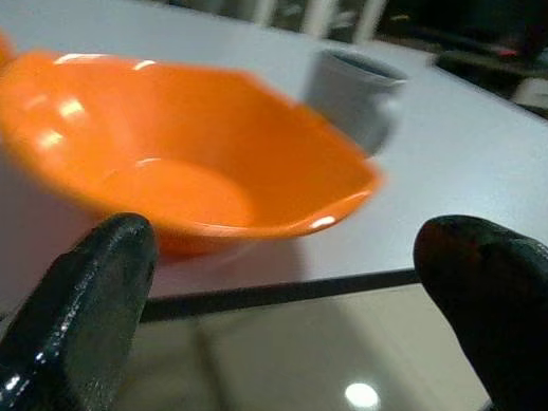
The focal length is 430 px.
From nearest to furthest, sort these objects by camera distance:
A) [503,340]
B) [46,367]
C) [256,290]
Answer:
[46,367] → [503,340] → [256,290]

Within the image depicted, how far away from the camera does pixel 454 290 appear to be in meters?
0.09

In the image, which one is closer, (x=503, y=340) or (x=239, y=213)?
(x=503, y=340)

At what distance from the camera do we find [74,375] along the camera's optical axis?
6.0cm

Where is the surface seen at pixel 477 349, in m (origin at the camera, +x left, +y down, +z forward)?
(-0.039, 0.028, 0.086)

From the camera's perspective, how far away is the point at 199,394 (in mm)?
843

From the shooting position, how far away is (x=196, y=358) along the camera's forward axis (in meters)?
0.88

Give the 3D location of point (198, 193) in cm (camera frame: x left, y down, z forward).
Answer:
(5.1, -0.8, 28.8)

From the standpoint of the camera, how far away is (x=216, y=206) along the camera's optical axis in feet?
0.93

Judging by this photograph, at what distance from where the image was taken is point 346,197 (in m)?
0.25

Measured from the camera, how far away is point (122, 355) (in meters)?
0.08

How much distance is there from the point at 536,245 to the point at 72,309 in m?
0.08

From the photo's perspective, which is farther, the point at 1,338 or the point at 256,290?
the point at 256,290

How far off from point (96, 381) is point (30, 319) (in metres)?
0.01

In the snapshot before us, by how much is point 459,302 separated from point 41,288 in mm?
77

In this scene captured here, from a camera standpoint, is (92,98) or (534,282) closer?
(534,282)

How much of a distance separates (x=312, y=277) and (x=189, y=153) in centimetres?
12.7

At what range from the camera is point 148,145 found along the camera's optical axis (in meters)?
0.30

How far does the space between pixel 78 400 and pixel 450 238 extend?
2.88 inches

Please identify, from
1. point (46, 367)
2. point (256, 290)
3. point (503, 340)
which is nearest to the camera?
point (46, 367)

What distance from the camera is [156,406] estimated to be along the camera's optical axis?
0.81 meters

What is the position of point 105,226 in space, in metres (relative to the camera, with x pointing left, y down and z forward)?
(0.032, 0.004, 0.080)
